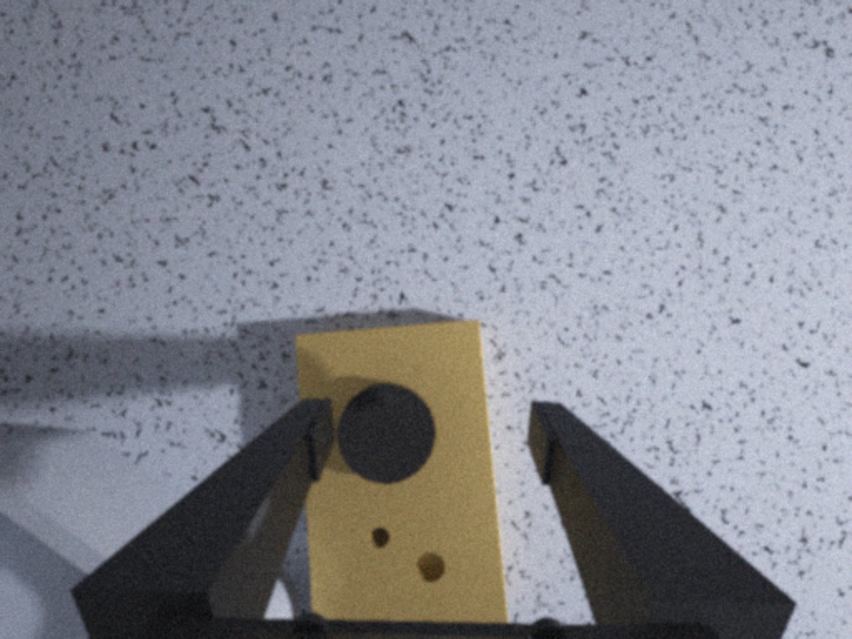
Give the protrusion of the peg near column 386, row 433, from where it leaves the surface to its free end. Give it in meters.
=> 0.008 m
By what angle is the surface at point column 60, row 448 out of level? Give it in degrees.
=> 90 deg
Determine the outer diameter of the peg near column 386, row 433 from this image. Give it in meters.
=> 0.040 m
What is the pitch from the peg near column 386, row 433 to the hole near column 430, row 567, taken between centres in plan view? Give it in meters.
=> 0.060 m
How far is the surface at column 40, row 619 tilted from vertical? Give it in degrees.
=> 90 deg
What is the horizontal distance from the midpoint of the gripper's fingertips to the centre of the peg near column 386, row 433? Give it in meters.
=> 0.020 m
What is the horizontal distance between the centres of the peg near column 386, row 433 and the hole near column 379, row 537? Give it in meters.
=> 0.045 m
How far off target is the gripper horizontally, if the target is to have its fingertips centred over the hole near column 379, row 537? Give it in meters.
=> 0.058 m
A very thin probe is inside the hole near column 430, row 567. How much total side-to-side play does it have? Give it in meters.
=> 0.012 m
